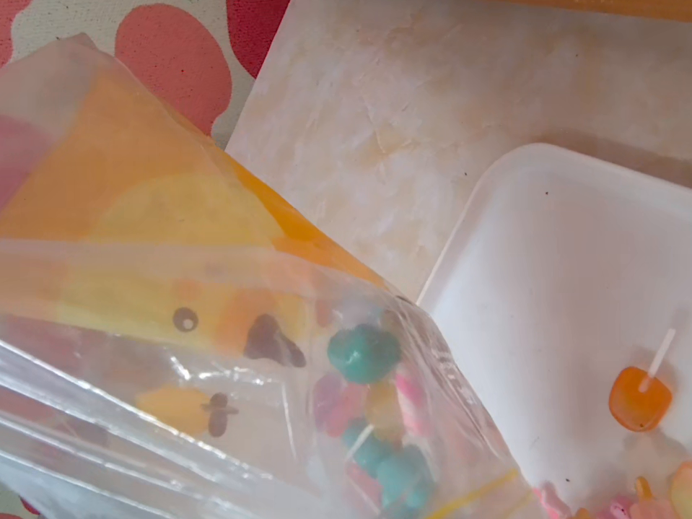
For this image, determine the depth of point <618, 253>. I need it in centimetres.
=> approx. 20.7 cm
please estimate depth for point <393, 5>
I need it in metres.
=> approx. 0.398 m
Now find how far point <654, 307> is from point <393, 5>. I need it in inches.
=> approx. 12.1 in
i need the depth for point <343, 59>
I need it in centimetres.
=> approx. 43.3 cm
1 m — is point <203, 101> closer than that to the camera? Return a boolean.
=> true
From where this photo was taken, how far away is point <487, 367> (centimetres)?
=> approx. 24.3 cm
